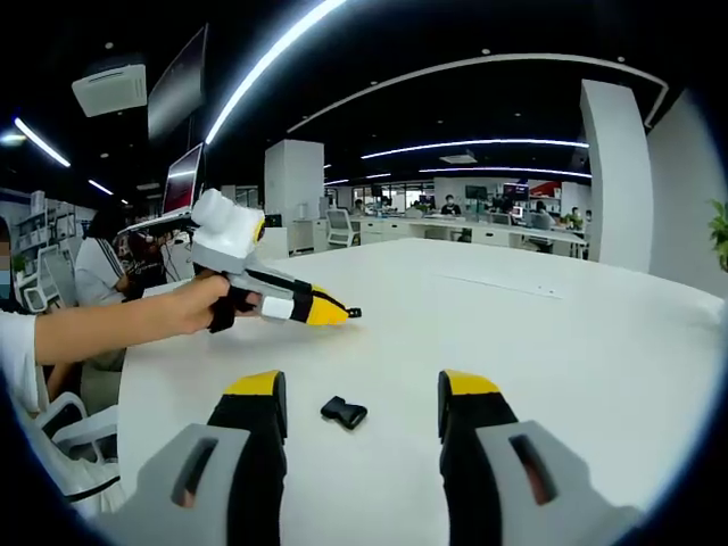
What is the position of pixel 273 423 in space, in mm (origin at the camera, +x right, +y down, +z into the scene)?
(-32, 54, 70)

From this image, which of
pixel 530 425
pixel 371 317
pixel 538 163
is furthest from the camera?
pixel 538 163

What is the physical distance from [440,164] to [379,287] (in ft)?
17.773

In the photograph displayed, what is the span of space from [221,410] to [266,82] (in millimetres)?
3920

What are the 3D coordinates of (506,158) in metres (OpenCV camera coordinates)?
(3.278, -2.623, 4.348)

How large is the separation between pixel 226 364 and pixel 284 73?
11.948 feet

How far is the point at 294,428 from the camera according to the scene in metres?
0.141

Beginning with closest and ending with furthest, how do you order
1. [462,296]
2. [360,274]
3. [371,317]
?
[371,317] → [462,296] → [360,274]

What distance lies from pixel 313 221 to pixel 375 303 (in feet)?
13.281

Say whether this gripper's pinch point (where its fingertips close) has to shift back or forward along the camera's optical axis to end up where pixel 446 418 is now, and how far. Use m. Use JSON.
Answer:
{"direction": "back", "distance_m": 0.048}

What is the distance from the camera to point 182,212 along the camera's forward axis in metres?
0.667

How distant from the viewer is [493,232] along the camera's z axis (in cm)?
238.0

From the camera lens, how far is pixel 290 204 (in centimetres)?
454.5

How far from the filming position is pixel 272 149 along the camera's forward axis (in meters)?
4.539

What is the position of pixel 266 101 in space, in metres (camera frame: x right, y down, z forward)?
(-1.585, -2.809, 2.971)

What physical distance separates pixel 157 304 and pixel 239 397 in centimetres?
18.5

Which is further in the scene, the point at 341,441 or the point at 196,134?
the point at 196,134

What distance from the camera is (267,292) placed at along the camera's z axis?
0.768 feet

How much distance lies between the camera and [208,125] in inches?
122.53

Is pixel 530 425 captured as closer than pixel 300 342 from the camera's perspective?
Yes

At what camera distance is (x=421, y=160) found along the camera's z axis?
5.061 m

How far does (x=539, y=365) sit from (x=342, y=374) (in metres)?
0.214

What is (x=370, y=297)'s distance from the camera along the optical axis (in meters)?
0.445

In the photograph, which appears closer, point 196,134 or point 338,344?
point 338,344

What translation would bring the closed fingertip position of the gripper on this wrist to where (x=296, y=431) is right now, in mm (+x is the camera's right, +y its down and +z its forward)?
(-58, 56, 10)

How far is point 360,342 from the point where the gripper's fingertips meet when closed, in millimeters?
151

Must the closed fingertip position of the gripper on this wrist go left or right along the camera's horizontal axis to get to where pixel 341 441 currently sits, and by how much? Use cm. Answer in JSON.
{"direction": "left", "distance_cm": 2.6}
